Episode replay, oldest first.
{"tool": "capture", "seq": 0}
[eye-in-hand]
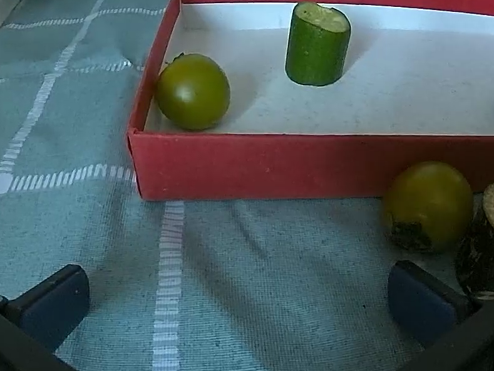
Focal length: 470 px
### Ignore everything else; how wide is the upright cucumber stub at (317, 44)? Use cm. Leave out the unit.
3.4

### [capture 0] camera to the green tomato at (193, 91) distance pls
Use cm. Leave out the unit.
21.5

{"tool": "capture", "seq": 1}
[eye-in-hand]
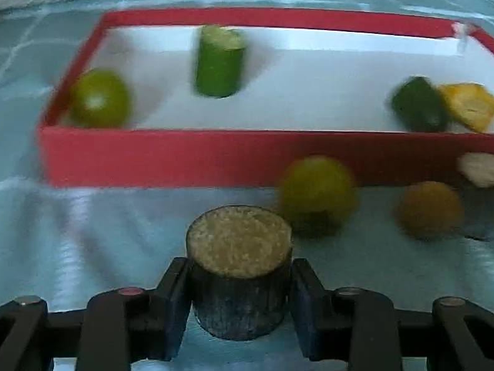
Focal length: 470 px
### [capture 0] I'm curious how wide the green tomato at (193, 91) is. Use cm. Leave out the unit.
3.6

